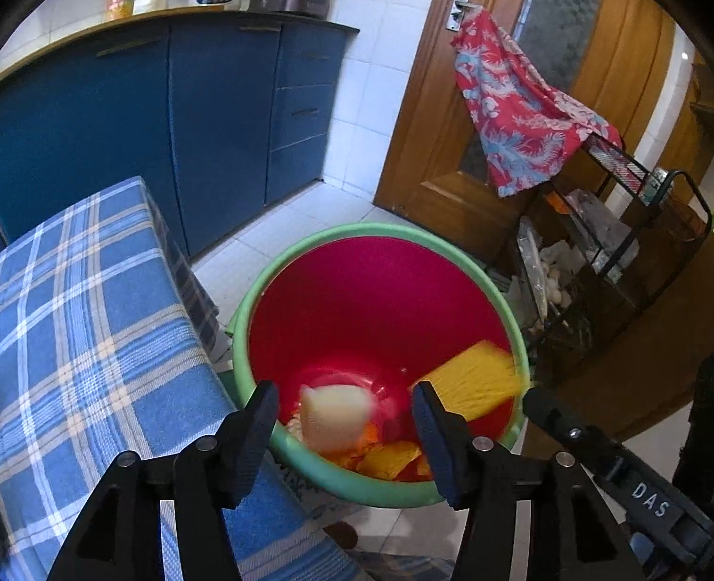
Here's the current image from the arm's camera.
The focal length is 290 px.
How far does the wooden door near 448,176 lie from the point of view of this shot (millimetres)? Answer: The depth is 1069 millimetres.
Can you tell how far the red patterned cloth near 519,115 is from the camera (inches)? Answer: Approximately 23.8 inches.
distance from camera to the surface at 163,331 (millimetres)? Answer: Estimated at 152 millimetres.
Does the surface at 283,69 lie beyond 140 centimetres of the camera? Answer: No.
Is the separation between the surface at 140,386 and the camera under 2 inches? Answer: No.
